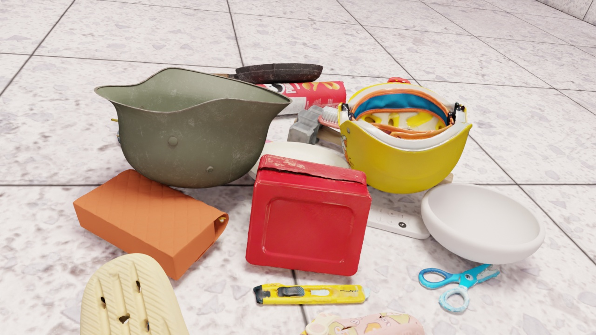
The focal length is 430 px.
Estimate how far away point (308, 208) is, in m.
0.522
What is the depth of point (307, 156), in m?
0.709
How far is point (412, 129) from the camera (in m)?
0.659
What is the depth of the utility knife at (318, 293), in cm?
55.0
